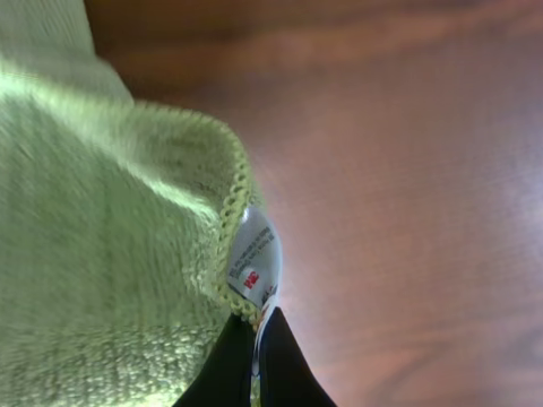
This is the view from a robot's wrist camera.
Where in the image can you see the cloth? x=41, y=226
